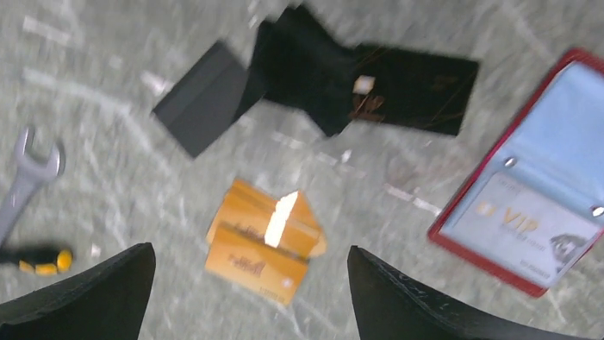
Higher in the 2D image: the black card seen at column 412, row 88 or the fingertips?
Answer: The black card seen at column 412, row 88.
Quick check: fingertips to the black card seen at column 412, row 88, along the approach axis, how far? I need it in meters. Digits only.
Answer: 0.15
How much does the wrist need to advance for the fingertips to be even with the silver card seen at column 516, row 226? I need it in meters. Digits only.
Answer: 0.09
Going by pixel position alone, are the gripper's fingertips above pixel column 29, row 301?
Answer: Yes.
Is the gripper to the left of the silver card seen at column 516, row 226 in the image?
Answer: Yes.
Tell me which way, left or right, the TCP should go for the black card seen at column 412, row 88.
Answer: right
